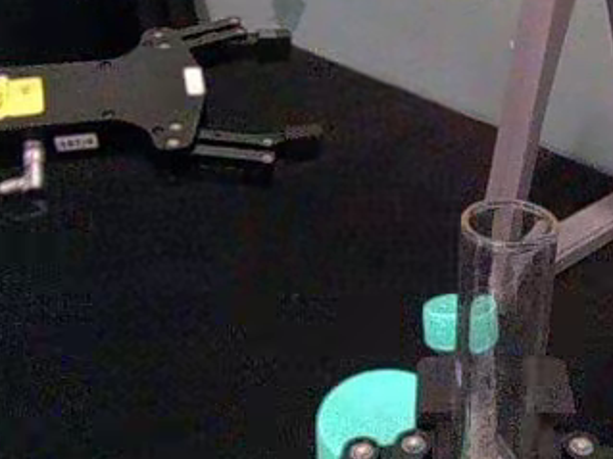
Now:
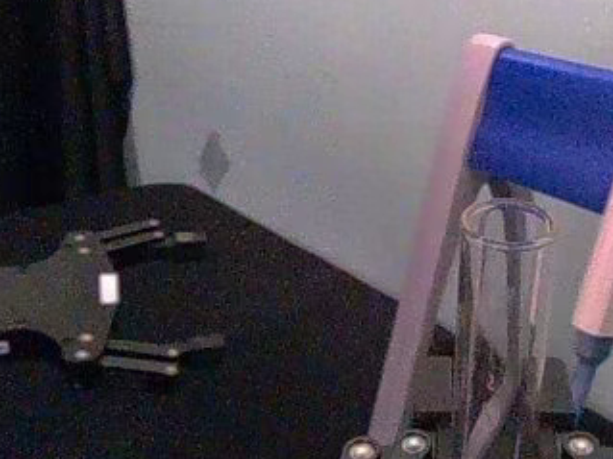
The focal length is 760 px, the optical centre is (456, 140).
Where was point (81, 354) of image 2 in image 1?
[173, 142]
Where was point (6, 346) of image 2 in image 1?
[95, 139]
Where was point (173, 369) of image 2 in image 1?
[270, 158]
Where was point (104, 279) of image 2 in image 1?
[189, 72]
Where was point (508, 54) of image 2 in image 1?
out of view
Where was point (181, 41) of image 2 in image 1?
out of view
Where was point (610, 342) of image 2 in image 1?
out of view
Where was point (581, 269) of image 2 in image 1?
out of view
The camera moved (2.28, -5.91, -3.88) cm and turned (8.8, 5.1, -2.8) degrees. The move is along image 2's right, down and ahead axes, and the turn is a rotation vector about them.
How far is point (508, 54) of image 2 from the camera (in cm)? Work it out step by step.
In image 1: out of view, so can't triangulate
Depth by eye ≈ 41.2 cm
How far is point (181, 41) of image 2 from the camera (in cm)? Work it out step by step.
In image 1: out of view, so can't triangulate
Depth by eye ≈ 86.9 cm
